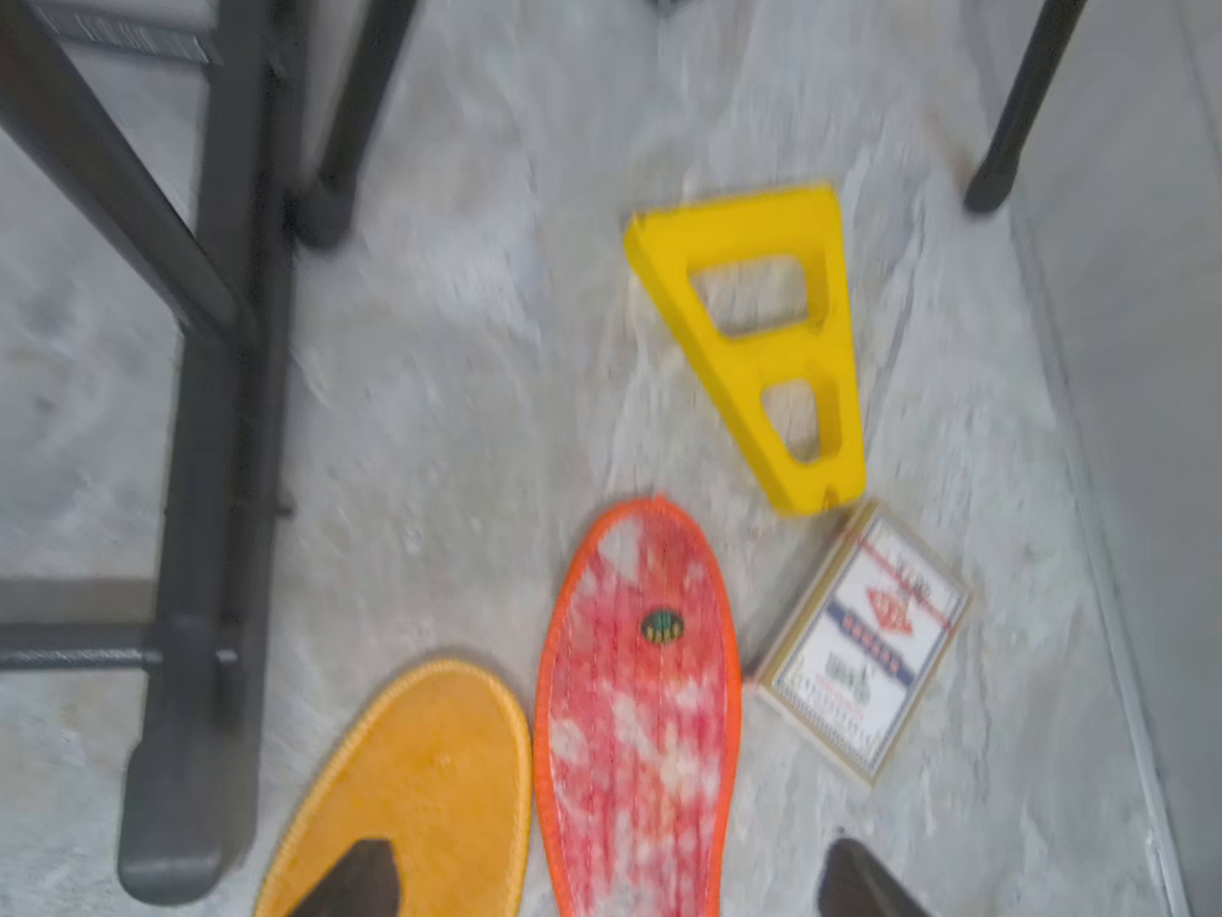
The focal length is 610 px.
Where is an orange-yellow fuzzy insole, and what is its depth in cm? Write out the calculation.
Location: (425, 781)
Edges: (310, 789), (521, 890)
Size in the image = √((521 − 310)² + (890 − 789)²) = 234 px
Real size ≈ 7.7 cm
Depth = focal length × real size ÷ size in the image = 610 × 7.7 ÷ 234 = 20.1 cm
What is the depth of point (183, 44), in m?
0.215
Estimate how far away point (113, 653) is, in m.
0.178
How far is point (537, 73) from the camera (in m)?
0.255
